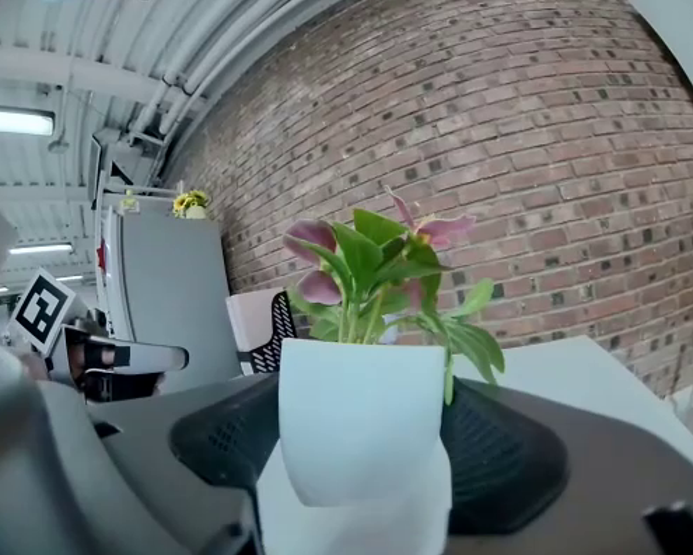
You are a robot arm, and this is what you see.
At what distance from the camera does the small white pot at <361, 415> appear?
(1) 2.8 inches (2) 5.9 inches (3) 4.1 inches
1
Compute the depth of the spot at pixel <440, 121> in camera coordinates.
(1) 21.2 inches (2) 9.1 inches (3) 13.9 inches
1
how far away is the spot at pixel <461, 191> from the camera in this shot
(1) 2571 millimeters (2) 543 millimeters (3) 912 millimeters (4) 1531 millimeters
2
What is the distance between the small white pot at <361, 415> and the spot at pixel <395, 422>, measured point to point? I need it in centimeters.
1.3 centimeters
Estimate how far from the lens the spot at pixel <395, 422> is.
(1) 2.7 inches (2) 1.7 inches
1
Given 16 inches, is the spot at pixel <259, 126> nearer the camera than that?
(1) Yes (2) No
2
